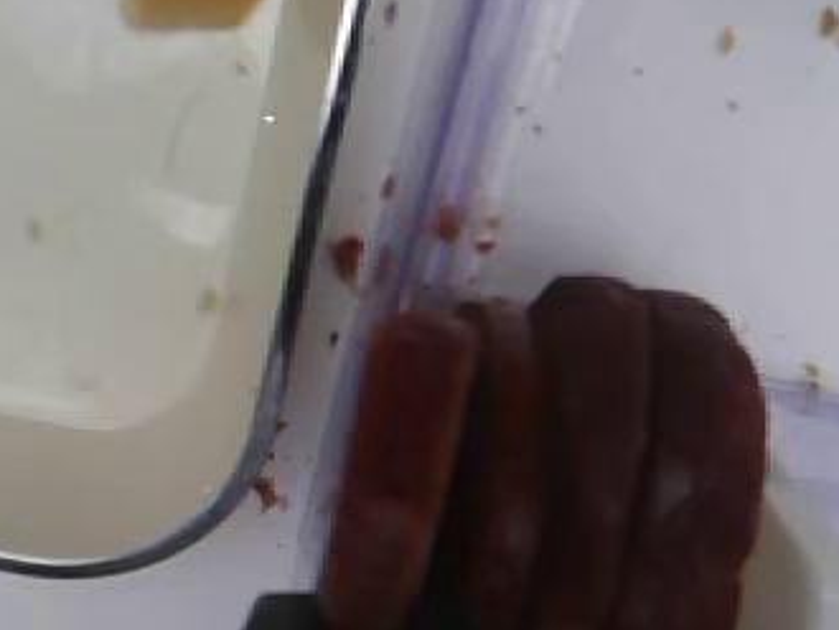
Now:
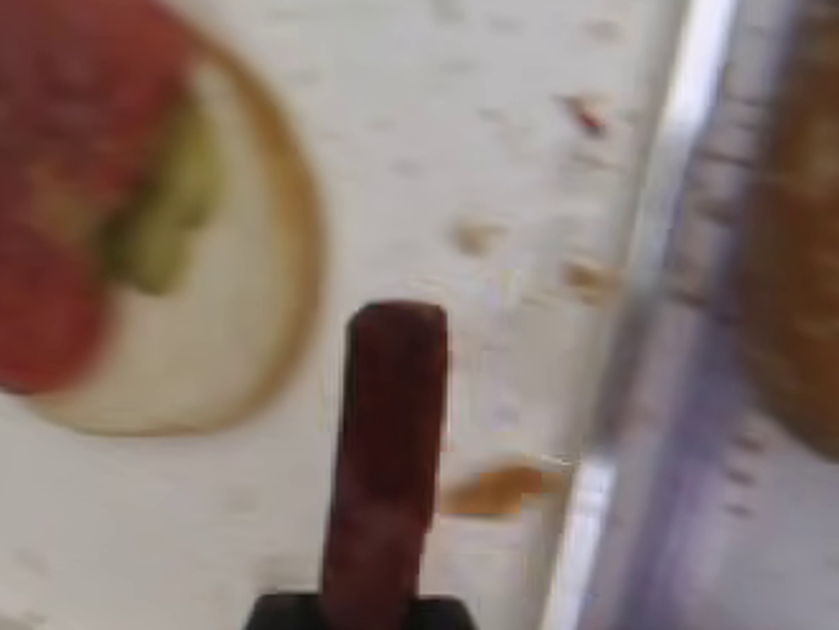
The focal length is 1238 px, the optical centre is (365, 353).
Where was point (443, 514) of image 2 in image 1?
[127, 27]
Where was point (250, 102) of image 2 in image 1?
out of view
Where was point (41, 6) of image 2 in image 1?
out of view
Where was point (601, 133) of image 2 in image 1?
out of view
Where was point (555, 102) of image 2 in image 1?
out of view
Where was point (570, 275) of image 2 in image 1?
out of view
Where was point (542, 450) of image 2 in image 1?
out of view
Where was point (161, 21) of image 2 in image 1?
out of view
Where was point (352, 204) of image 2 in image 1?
out of view
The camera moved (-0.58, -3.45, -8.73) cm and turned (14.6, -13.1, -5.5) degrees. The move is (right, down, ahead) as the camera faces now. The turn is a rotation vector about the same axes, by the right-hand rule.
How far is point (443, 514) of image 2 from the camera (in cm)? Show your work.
Same point in image 1: (127, 27)
Lens distortion: small
Without the rotation = (127, 27) rotated by (-14.6, 13.1, 5.5) degrees = (433, 346)
Parallax in y = 346 - 514 = -168 px
Pixels from centre = 346 - 353 = -7 px
Depth = (focal length * move down - pixels from centre * move ahead) / parallax = (1238 * (-3.45) - (-7) * (-8.73)) / (-168) = (-4271.1 - 61.11) / (-168) = -4332.21 / (-168) = 25.8 cm
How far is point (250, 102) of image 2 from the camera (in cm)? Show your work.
Same point in image 1: out of view, so can't triangulate
Depth by eye: about 24.6 cm
